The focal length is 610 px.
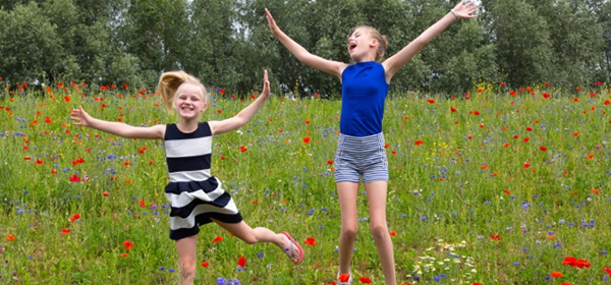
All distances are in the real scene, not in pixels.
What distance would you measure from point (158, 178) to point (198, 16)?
107 feet

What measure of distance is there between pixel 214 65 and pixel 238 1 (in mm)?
4422

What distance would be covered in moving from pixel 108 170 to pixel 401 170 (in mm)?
3126

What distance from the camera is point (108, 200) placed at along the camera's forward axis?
570 centimetres

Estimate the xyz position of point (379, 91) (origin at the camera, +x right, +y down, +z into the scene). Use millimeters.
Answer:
(518, -361, 4312)

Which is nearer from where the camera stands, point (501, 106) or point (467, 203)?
point (467, 203)

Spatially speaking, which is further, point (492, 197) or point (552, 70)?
point (552, 70)

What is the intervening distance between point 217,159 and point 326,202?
155cm

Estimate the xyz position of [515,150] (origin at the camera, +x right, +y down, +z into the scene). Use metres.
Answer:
(2.55, 0.09, 7.46)

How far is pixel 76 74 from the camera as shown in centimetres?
2812

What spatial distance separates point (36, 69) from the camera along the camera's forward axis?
27.7 metres

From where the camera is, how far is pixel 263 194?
6.07 m

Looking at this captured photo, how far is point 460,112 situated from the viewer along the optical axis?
934cm

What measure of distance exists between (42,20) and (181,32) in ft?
32.7

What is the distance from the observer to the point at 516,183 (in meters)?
6.52

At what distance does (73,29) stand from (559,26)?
30.4 m

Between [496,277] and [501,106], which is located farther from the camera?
[501,106]

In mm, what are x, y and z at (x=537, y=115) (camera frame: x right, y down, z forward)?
(3381, -394, 8969)

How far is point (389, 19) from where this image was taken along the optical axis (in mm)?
35031

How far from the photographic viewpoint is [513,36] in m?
38.3

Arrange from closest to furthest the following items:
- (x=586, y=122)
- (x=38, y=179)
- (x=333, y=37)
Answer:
(x=38, y=179) < (x=586, y=122) < (x=333, y=37)

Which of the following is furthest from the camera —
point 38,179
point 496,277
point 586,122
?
point 586,122

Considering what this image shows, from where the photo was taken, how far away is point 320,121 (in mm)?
8789
